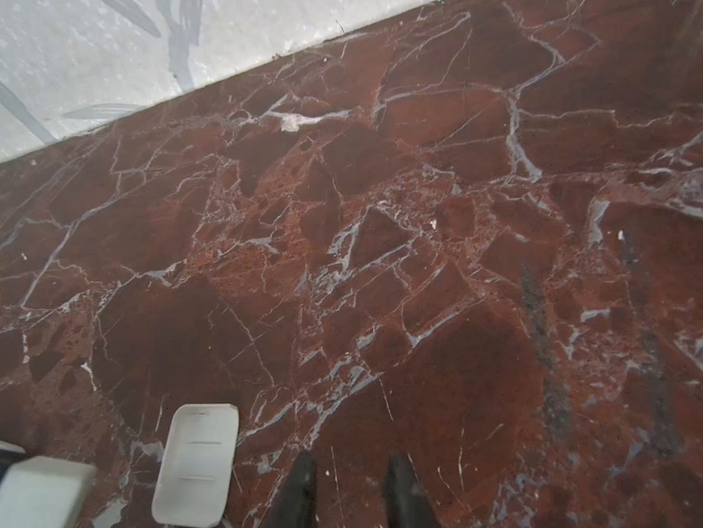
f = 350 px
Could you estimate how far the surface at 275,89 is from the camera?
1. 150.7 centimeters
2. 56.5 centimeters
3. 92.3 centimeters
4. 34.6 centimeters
4. 34.6 centimeters
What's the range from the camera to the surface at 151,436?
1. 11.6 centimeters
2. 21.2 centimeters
2. 21.2 centimeters
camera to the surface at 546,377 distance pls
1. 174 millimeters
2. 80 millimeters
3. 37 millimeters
1. 174 millimeters
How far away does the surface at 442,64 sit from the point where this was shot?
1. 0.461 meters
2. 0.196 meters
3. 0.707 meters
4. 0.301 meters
4. 0.301 meters
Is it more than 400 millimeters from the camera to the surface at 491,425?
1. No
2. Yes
1. No
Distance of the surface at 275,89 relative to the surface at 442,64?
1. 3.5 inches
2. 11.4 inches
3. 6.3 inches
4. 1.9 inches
3. 6.3 inches
